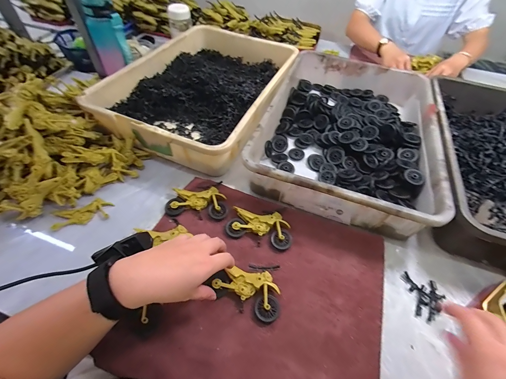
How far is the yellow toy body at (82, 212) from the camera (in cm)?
45.8
